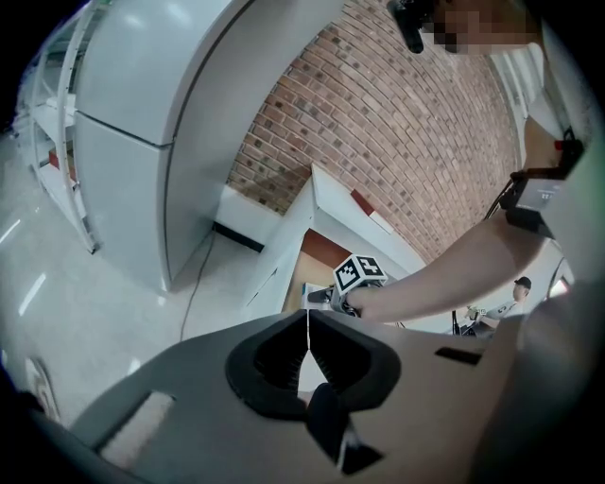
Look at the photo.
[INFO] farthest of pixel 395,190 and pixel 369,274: pixel 395,190
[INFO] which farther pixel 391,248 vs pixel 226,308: pixel 226,308
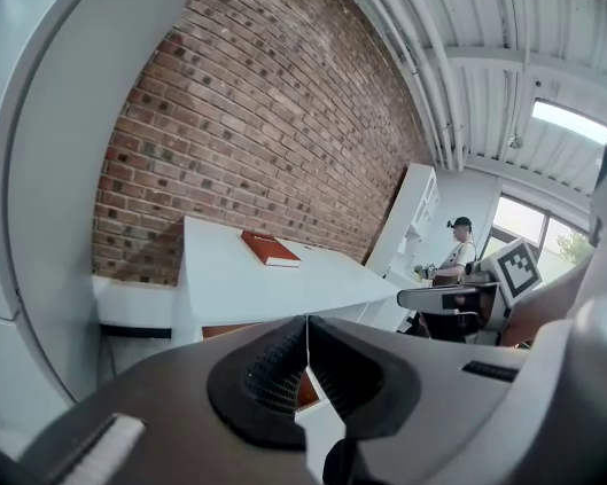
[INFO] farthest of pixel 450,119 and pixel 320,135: pixel 450,119
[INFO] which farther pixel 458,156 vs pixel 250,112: pixel 458,156
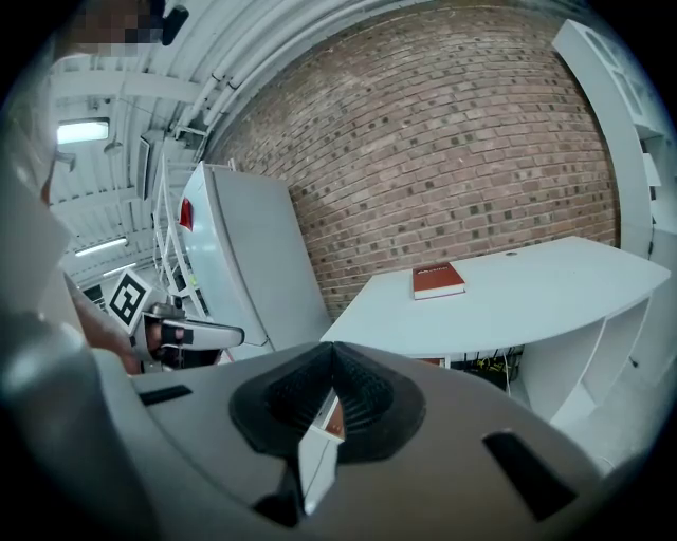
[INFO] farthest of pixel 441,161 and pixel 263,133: pixel 263,133
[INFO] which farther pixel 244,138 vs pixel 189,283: pixel 244,138
